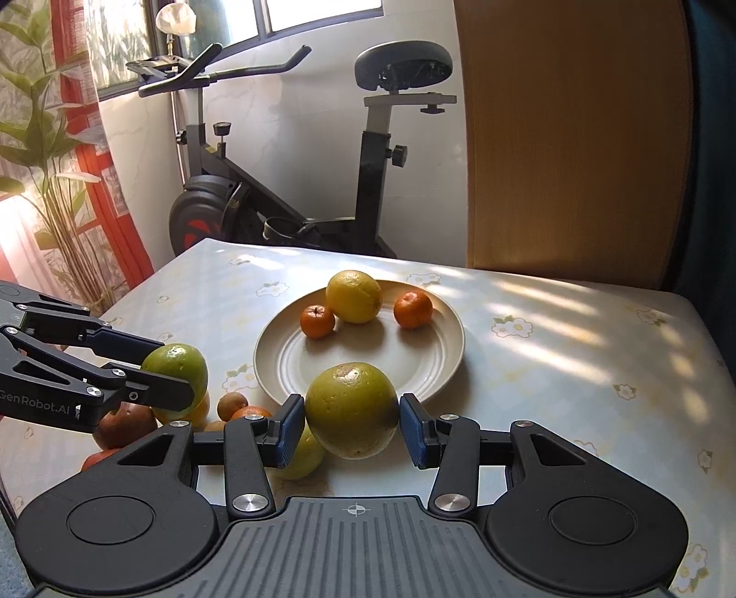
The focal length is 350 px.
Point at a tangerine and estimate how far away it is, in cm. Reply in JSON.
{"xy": [412, 308], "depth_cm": 33.1}
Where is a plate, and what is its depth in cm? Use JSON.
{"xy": [420, 360], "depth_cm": 31.1}
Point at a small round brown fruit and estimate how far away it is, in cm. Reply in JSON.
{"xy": [231, 401], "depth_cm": 27.7}
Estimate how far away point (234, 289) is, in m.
0.478
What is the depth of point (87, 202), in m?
0.638
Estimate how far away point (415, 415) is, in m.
0.113
